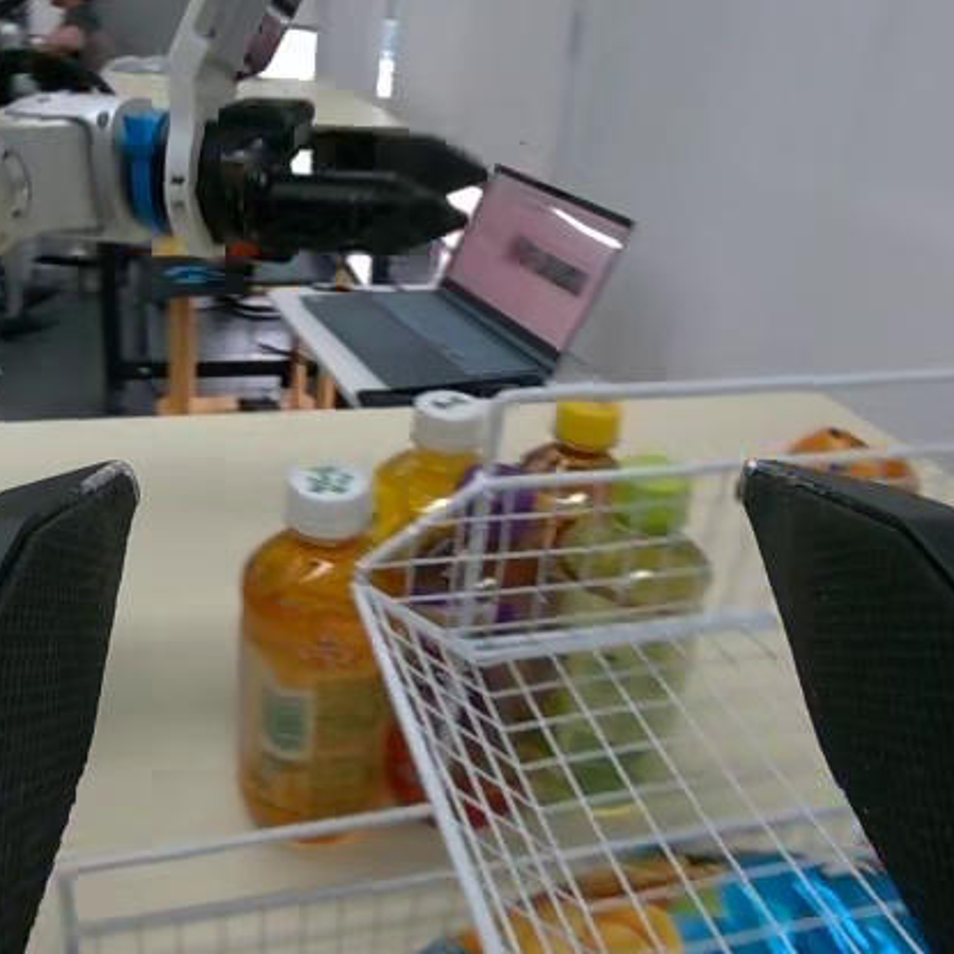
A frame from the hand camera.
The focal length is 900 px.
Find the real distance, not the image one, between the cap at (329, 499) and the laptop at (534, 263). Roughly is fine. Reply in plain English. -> The cap at (329, 499) and the laptop at (534, 263) are 983 mm apart.
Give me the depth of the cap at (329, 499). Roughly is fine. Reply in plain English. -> The estimated depth of the cap at (329, 499) from the camera is 322 mm.
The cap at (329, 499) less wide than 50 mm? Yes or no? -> Yes.
